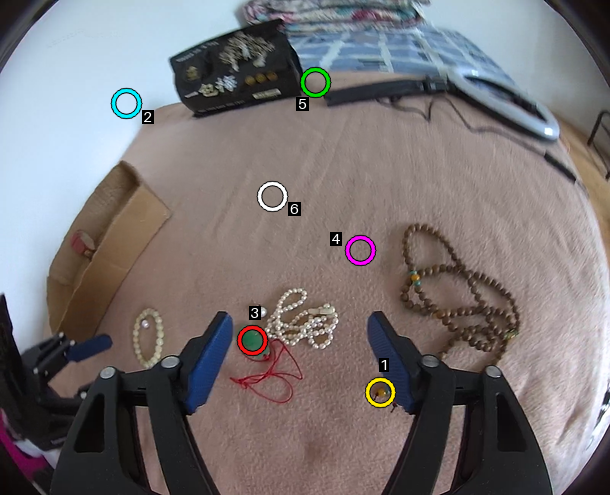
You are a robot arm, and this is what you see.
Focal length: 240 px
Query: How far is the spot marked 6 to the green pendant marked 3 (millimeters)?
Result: 142
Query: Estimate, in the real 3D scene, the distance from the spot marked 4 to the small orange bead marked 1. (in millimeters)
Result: 112
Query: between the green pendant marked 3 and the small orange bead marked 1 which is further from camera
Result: green pendant
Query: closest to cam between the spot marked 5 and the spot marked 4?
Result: spot marked 4
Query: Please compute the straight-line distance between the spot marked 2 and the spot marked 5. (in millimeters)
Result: 501
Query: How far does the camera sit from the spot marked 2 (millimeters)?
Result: 396
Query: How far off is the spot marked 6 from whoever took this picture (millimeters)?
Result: 236
